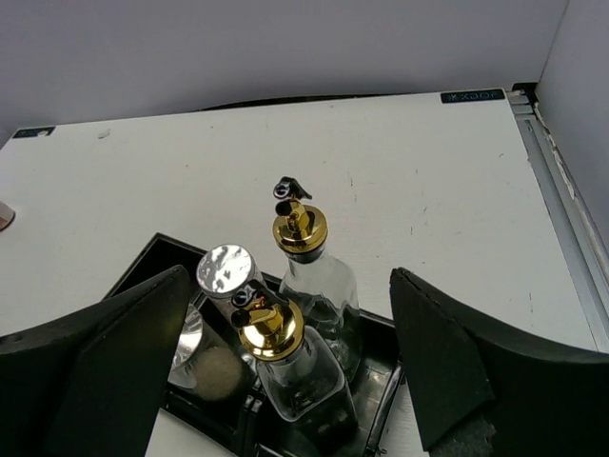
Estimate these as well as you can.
[request] Camera view: the black tray at <240, 423> left or right of the gripper?
[reply] left
[request] Tell me the sideways offset of the small pale-lidded jar at <226, 267> relative to the end effector. [millimeters] No need to be exact. Leave out the unit. Positive means right.
[reply] -71
[request] Along the line the hand is pointing, how far ahead of the fingertips does the small pale-lidded jar at <226, 267> lie? [millimeters] No need to be exact. Leave out the unit.
[reply] 125
[request] Depth of the black tray at <240, 423> from the viewer? [millimeters] No need to be exact. Leave out the unit.
[reply] 364
